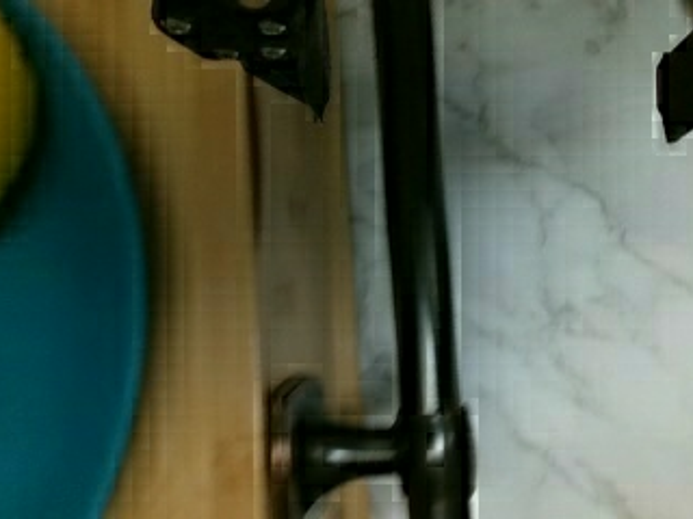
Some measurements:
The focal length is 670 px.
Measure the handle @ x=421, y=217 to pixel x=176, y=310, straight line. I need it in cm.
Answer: 8.5 cm
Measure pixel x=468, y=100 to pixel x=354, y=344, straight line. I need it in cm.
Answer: 12.7 cm
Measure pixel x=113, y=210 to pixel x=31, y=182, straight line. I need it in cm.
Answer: 4.0 cm
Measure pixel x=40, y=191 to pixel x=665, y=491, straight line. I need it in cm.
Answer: 27.0 cm
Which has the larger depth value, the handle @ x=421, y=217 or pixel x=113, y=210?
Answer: The handle @ x=421, y=217
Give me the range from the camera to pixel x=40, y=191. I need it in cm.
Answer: 20.7 cm
